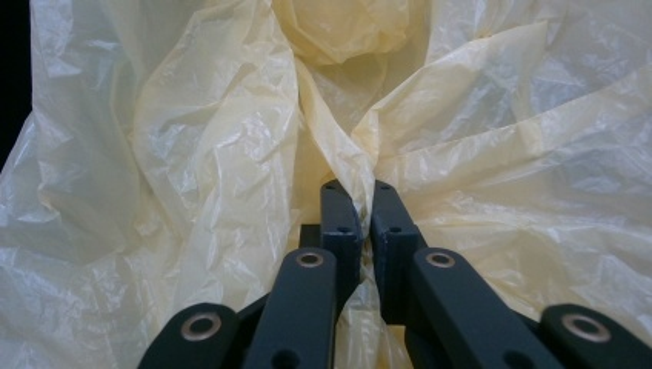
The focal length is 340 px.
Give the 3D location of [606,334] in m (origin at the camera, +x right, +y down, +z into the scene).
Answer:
(0.046, 0.025, 0.055)

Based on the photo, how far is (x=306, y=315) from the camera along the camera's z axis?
0.188 ft

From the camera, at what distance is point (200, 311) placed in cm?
6.1

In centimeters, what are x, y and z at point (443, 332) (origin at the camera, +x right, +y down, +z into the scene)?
(2.1, 2.6, 5.8)

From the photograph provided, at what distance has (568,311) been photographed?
0.06 meters

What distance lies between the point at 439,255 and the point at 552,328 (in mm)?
24

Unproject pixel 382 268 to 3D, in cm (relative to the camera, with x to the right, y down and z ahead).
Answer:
(1.4, 2.1, 8.3)

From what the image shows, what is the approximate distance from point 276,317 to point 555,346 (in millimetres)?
47

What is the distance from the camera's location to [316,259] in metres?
0.07

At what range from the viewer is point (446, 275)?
0.07 meters

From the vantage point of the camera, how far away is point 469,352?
0.163 feet

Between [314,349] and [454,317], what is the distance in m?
0.02

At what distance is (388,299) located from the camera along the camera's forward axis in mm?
84

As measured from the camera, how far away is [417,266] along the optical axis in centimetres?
7.1

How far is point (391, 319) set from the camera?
0.276ft

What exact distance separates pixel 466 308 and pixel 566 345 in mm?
15
